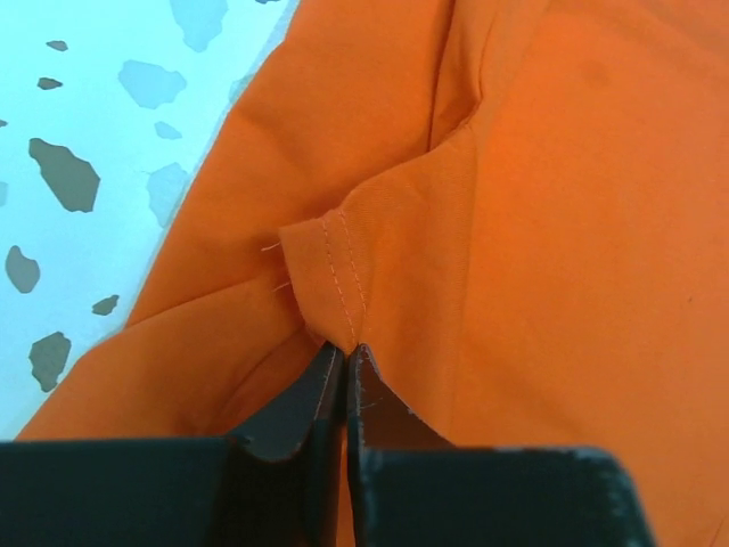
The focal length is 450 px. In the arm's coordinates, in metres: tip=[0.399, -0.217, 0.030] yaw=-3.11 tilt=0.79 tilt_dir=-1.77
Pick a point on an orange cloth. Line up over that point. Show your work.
Orange cloth: pixel (486, 181)
Where the gripper would land: (338, 339)
Error right in the picture ≈ 0.059 m
Error up in the picture ≈ 0.059 m
Picture right, in the arm's axes = (cos(yaw), sin(yaw)) = (cos(-3.11), sin(-3.11)) = (-1.000, -0.032)
Picture up, in the arm's axes = (-sin(yaw), cos(yaw)) = (0.032, -1.000)
Move = error right × picture right + error up × picture up = 0.059 × (-1.000, -0.032) + 0.059 × (0.032, -1.000) = (-0.057, -0.061) m
Target = tip + move = (0.399, -0.217) + (-0.057, -0.061) = (0.342, -0.278) m
Distance to move = √((-0.057)² + (-0.061)²) = 0.083 m
Lined up before the move (within 0.02 m)? 0.083 ≥ 0.02, so no
